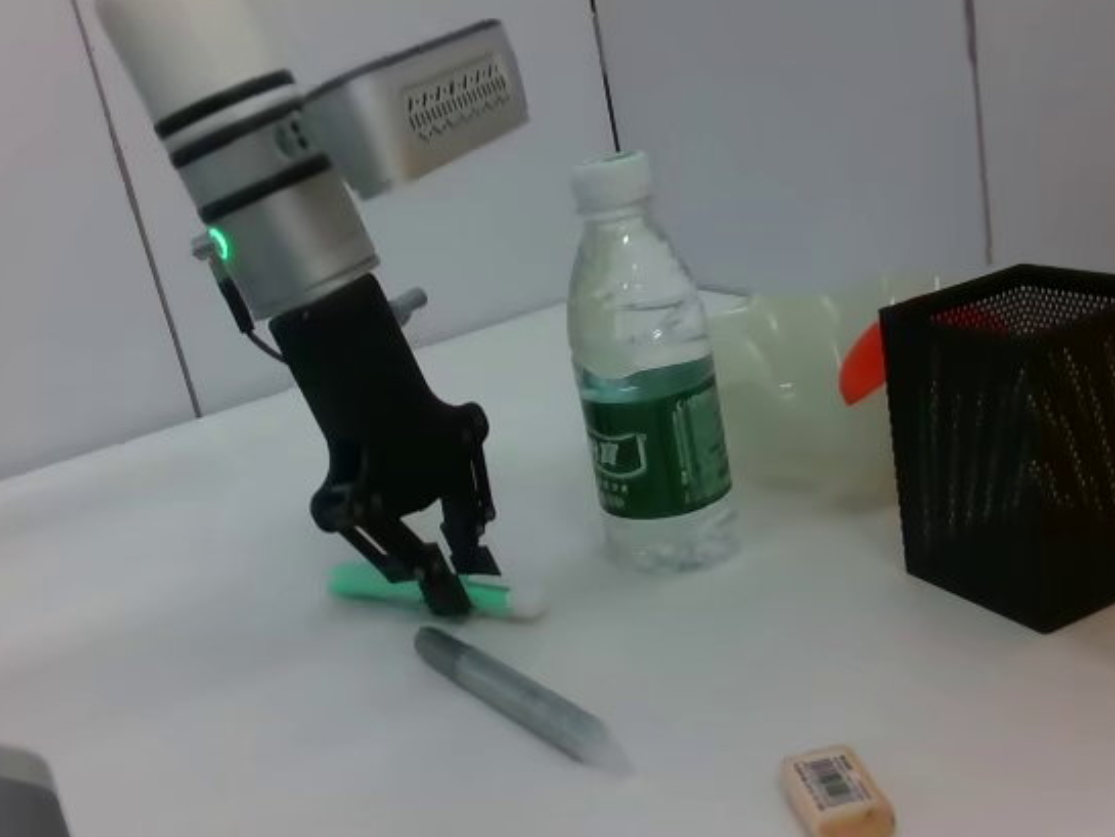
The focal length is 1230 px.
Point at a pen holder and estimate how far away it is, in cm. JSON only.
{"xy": [1030, 371], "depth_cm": 41.3}
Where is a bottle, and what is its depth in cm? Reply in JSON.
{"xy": [637, 330], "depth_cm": 51.3}
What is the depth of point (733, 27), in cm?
88.4
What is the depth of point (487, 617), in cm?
54.5
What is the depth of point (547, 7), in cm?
101.1
